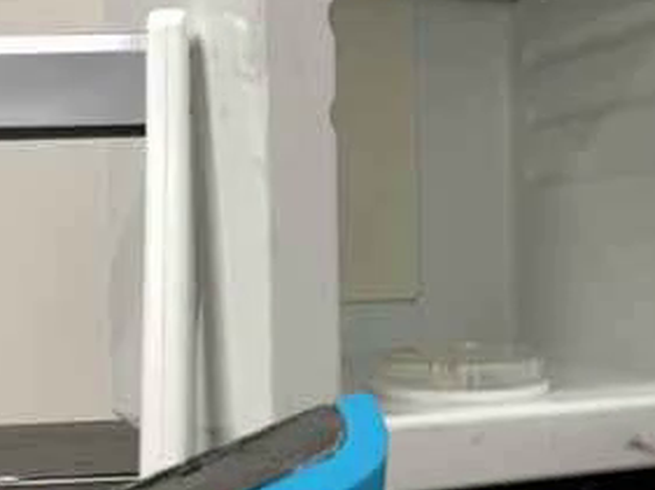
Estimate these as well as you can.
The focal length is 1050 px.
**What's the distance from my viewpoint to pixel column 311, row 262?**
Approximately 40.9 cm.

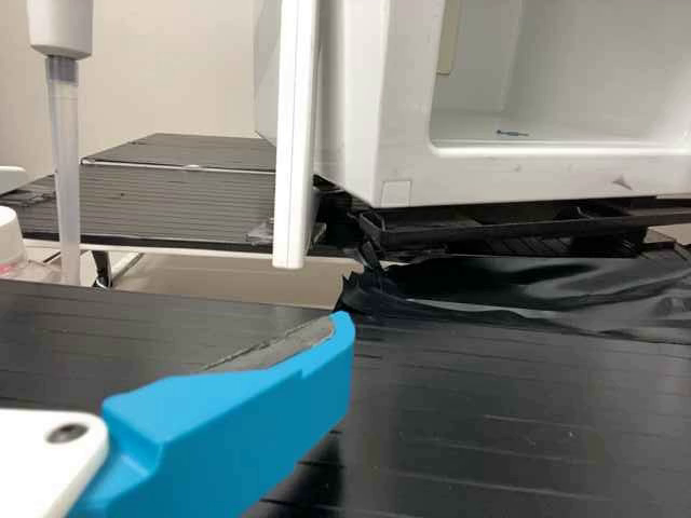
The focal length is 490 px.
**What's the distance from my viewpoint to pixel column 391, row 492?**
Approximately 15.0 cm.

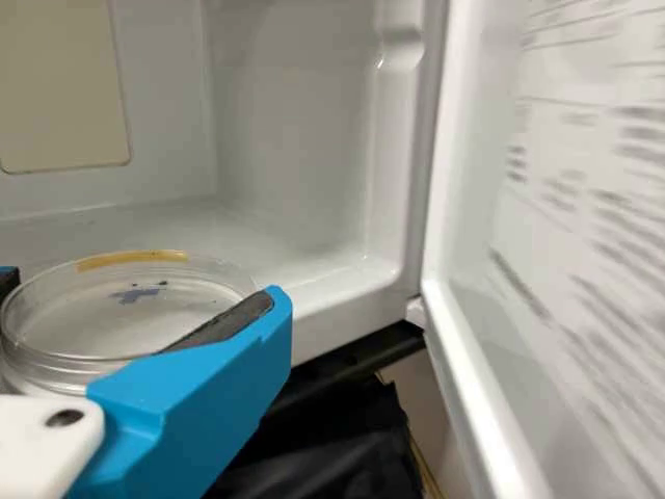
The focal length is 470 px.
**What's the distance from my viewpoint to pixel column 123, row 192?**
Approximately 40.4 cm.

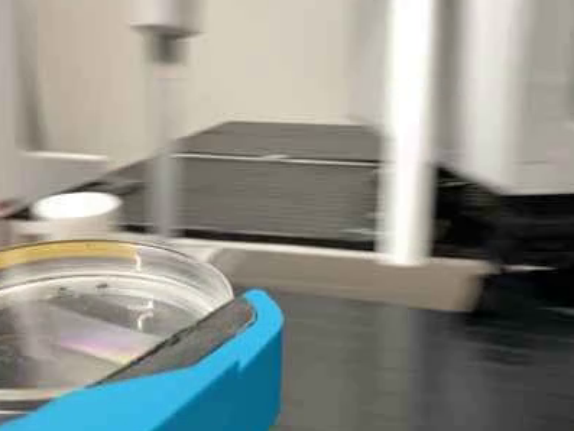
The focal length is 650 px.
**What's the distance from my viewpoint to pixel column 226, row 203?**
Approximately 48.3 cm.

